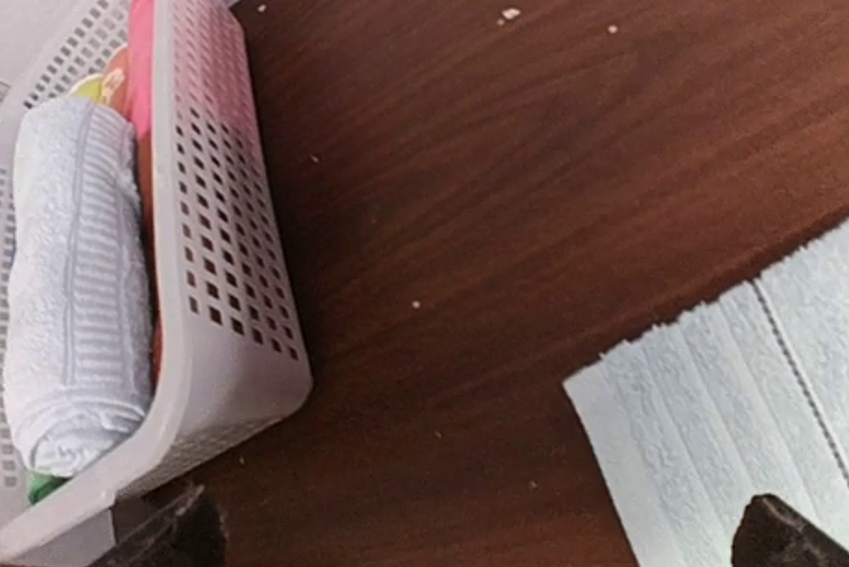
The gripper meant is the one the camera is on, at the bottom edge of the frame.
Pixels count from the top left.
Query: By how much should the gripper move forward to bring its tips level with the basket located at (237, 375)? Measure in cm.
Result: 10.6 cm
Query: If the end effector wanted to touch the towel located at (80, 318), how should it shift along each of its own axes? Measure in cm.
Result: Left 15.2 cm, down 3.2 cm and forward 10.5 cm
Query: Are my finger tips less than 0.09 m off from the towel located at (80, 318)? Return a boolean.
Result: False
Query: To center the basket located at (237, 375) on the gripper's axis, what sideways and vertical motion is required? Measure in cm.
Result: Left 8.9 cm and down 5.4 cm
